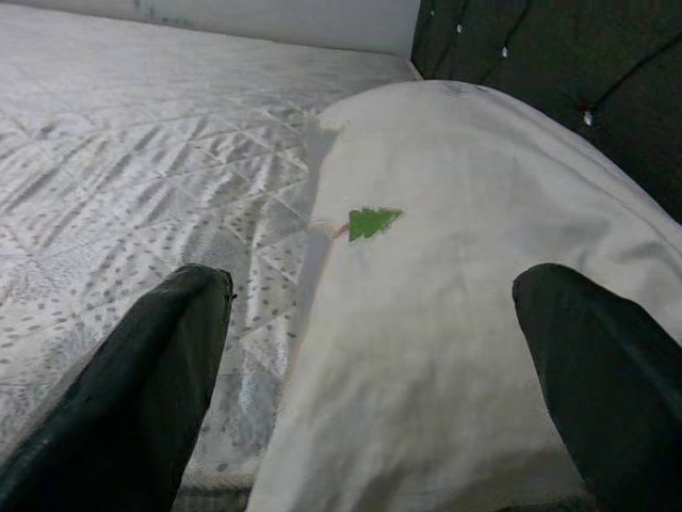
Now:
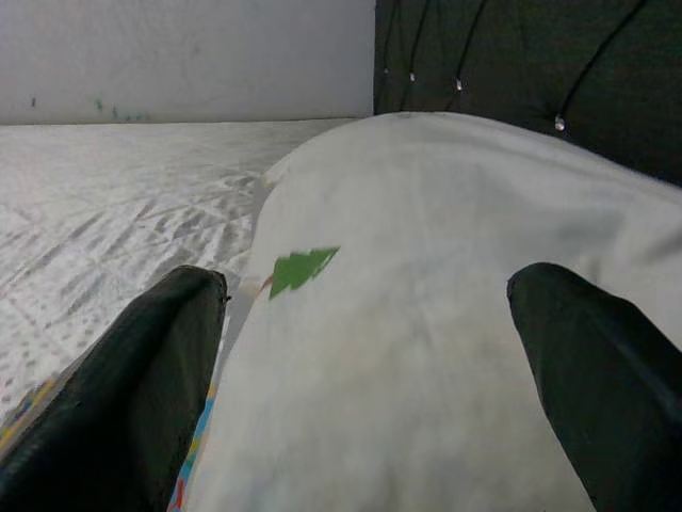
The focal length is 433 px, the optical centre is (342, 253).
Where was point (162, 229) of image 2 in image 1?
[216, 152]
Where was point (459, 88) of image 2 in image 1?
[505, 54]
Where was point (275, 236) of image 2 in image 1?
[345, 189]
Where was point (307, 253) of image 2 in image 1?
[376, 209]
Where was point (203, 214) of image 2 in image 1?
[251, 142]
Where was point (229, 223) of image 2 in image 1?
[275, 154]
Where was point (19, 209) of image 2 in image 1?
[82, 111]
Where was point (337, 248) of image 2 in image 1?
[402, 210]
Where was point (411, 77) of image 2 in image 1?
[458, 28]
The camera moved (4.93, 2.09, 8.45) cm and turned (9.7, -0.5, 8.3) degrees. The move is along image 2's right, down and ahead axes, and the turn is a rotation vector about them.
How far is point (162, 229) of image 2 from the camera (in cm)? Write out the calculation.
In image 1: (216, 152)
Lens distortion: small
Corrected for the turn = (216, 152) rotated by (-9.7, 0.5, -8.3) degrees = (215, 245)
Parallax in x = 215 − 162 = 53 px
Pixels from centre = 215 − 342 = -127 px
Depth = (focal length × move right − pixels from centre × move ahead) ÷ parallax = (433 × 4.93 − (-127) × 8.45) ÷ 53 = (2134.69 − (-1073.15)) ÷ 53 = 3207.84 ÷ 53 = 60.5 cm
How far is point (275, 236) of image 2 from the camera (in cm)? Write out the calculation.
In image 1: (345, 189)
Lens distortion: small
Corrected for the turn = (345, 189) rotated by (-9.7, 0.5, -8.3) degrees = (345, 262)
Parallax in x = 345 − 275 = 70 px
Pixels from centre = 345 − 342 = 3 px
Depth = (focal length × move right − pixels from centre × move ahead) ÷ parallax = (433 × 4.93 − 3 × 8.45) ÷ 70 = (2134.69 − 25.35) ÷ 70 = 2109.34 ÷ 70 = 30.1 cm
